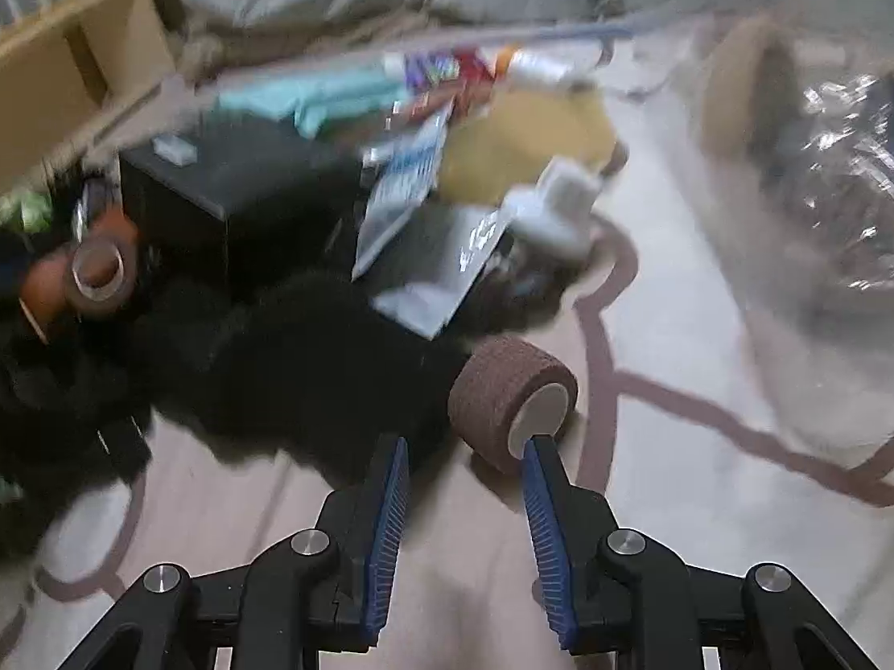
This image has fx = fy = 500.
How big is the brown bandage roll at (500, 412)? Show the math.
Physical size ≈ 4.0 cm
Endpoints: (472, 451), (544, 352)
Size in the image = √((544 - 472)² + (451 - 352)²) = 122 px
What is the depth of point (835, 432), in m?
0.15
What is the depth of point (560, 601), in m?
0.07
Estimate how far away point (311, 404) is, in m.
0.18
